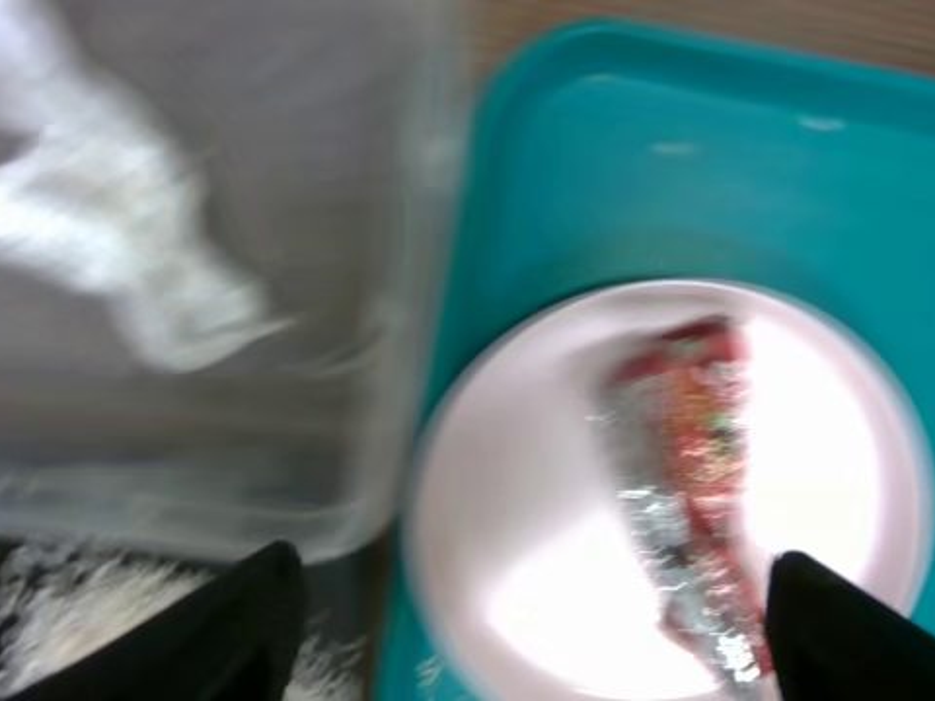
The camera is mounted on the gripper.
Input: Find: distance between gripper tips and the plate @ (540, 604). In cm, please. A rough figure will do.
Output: Roughly 17 cm.
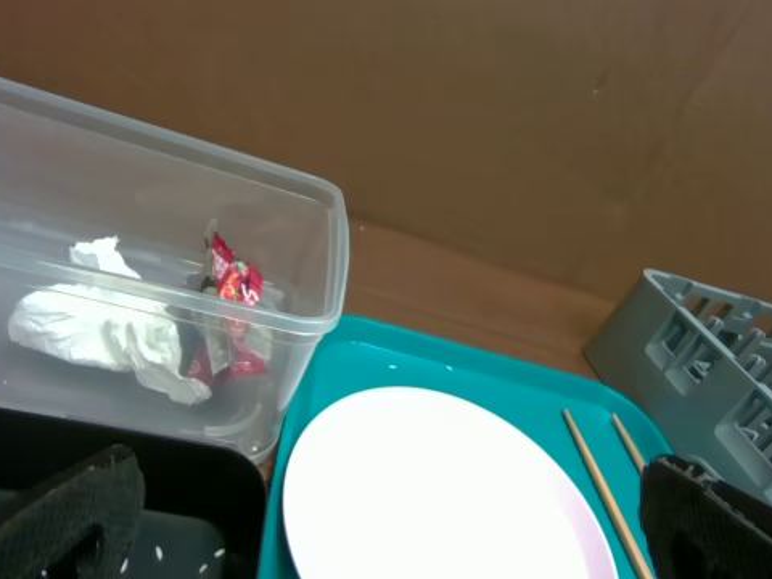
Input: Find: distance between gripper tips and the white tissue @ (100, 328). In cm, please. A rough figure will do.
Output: Roughly 24 cm.
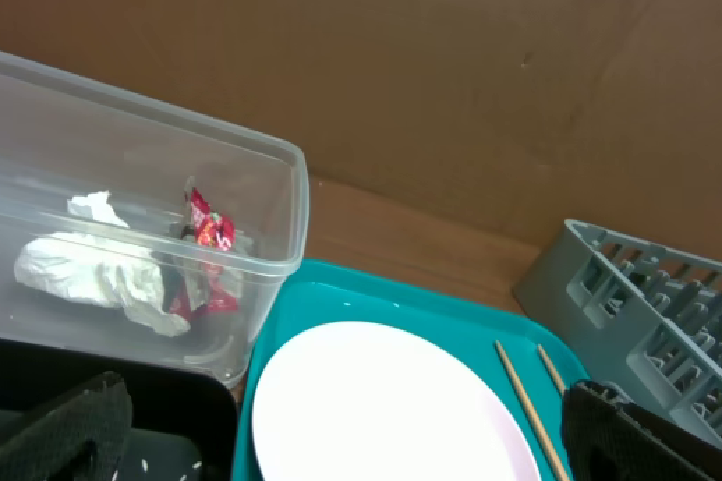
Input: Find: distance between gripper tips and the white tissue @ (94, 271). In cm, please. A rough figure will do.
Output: Roughly 24 cm.
